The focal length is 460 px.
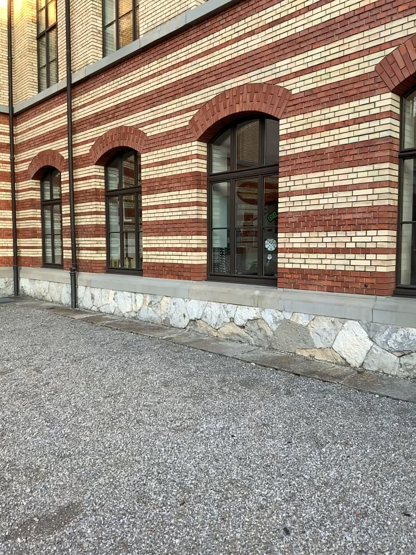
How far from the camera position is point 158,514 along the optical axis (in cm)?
266

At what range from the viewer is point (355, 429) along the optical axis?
3820mm

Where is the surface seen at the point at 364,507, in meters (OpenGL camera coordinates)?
(0.93, -1.40, -2.72)

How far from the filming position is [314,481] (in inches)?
118

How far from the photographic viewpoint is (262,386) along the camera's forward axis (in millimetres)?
4945

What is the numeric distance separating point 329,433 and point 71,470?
201cm

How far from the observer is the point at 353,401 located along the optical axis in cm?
447

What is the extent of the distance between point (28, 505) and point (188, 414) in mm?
1686

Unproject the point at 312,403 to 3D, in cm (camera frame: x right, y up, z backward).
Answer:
(101, -127, -443)

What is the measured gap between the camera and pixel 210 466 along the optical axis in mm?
3215

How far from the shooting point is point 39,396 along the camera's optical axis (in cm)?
451

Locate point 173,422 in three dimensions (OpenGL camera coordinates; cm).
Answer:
(-29, -131, -398)

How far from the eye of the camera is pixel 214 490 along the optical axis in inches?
114

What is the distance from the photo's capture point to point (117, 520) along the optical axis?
2604 millimetres
